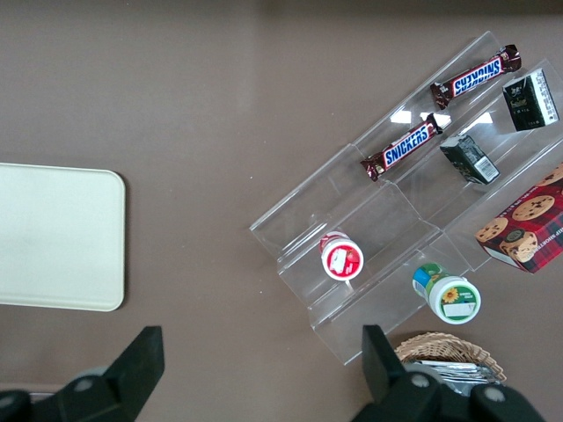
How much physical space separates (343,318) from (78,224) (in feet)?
1.56

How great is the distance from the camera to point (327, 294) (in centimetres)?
57.1

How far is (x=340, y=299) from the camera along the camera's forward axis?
0.53m

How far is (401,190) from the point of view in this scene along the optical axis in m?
0.59

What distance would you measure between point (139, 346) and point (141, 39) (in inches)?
23.16

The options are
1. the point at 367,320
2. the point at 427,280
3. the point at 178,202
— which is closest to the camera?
the point at 427,280

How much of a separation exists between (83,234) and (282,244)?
1.151 ft

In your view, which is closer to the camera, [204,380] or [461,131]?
[461,131]

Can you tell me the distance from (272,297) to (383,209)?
0.811 ft

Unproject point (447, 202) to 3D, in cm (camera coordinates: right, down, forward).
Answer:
(26.9, -1.0, 58.7)

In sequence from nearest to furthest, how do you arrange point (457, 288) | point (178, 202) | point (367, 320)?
point (457, 288)
point (367, 320)
point (178, 202)

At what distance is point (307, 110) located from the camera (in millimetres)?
580

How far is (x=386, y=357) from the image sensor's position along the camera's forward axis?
112 millimetres

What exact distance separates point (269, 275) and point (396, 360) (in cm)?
51.2

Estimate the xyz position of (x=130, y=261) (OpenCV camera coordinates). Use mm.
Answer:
(-277, 94, 620)

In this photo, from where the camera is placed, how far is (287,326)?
0.62 meters

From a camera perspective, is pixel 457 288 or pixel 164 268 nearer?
pixel 457 288

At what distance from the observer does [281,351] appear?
2.074 ft

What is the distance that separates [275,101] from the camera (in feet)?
1.90

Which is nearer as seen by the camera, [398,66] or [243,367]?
[398,66]

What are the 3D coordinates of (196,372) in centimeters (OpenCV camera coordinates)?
(-16.6, 30.2, 64.4)

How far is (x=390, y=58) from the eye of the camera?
0.57 metres

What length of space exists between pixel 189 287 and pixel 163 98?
0.33 metres
